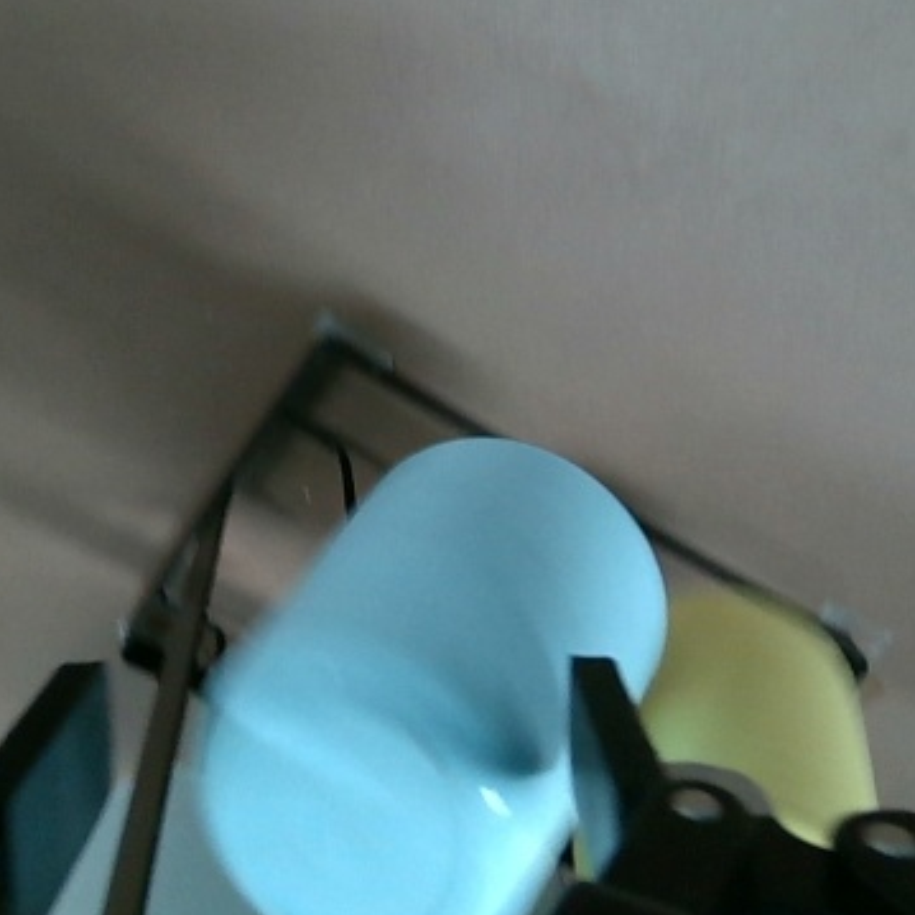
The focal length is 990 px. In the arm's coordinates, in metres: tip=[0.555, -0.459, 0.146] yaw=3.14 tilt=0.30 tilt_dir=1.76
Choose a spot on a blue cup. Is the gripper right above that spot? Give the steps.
Blue cup: pixel (437, 707)
Spot straight below the gripper: (341, 695)
Error right in the picture ≈ 0.016 m
Error up in the picture ≈ 0.000 m
Picture right, in the arm's axes = (cos(yaw), sin(yaw)) = (cos(3.14), sin(3.14)) = (-1.000, 0.002)
Picture up, in the arm's axes = (-sin(yaw), cos(yaw)) = (-0.002, -1.000)
Move = error right × picture right + error up × picture up = 0.016 × (-1.000, 0.002) + 0.000 × (-0.002, -1.000) = (-0.016, 0.000) m
New position = tip + move = (0.555, -0.459) + (-0.016, 0.000) = (0.539, -0.459) m
Distance to move = √((-0.016)² + 0.000²) = 0.016 m
Lined up (within 0.02 m)? 0.016 < 0.02, so yes
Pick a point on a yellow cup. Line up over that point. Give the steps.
Yellow cup: pixel (753, 707)
Spot straight below the gripper: (341, 695)
Error right in the picture ≈ 0.114 m
Error up in the picture ≈ -0.090 m
Picture right, in the arm's axes = (cos(yaw), sin(yaw)) = (cos(3.14), sin(3.14)) = (-1.000, 0.002)
Picture up, in the arm's axes = (-sin(yaw), cos(yaw)) = (-0.002, -1.000)
Move = error right × picture right + error up × picture up = 0.114 × (-1.000, 0.002) + (-0.090) × (-0.002, -1.000) = (-0.114, 0.090) m
New position = tip + move = (0.555, -0.459) + (-0.114, 0.090) = (0.441, -0.369) m
Distance to move = √((-0.114)² + 0.090²) = 0.145 m
Lined up before the move (within 0.02 m)? 0.145 ≥ 0.02, so no
